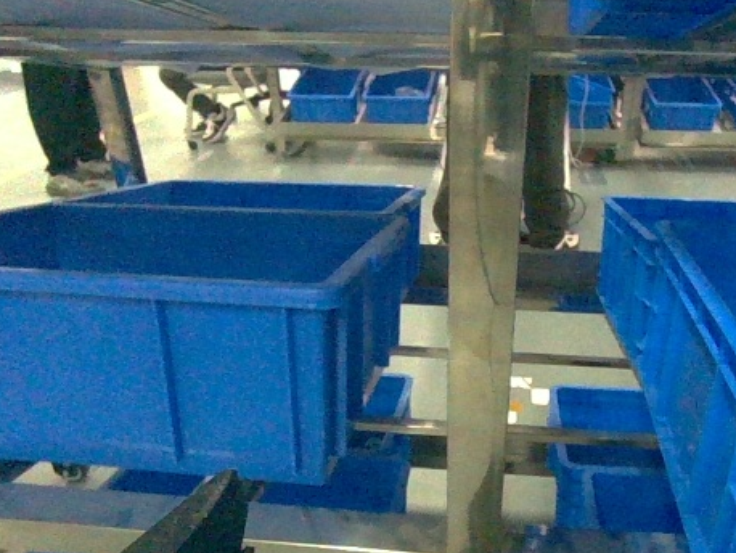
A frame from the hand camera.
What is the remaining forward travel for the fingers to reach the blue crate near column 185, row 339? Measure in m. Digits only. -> 0.346
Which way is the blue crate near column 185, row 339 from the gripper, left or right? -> left
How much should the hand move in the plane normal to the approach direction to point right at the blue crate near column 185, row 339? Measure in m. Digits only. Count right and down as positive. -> -0.214, 0.186
